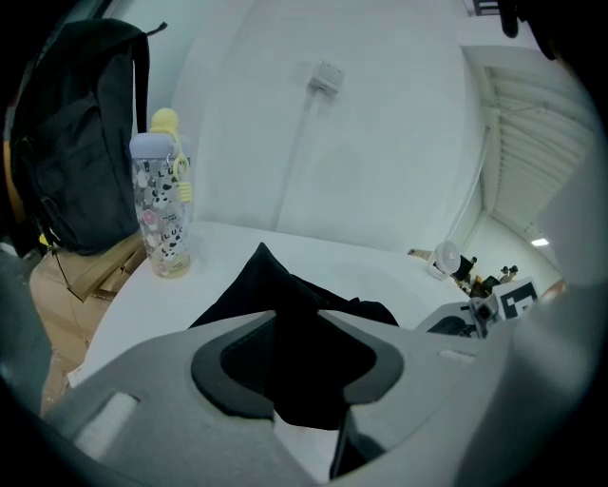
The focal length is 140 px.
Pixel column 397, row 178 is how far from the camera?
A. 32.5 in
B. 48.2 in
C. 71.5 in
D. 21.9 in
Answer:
D. 21.9 in
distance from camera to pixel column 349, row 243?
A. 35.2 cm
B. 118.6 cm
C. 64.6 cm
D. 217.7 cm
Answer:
C. 64.6 cm
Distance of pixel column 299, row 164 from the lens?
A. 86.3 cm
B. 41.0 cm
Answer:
B. 41.0 cm
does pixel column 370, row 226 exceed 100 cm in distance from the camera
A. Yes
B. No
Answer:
B. No
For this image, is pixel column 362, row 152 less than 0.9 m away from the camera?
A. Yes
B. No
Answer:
A. Yes
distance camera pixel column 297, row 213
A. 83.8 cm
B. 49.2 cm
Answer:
B. 49.2 cm
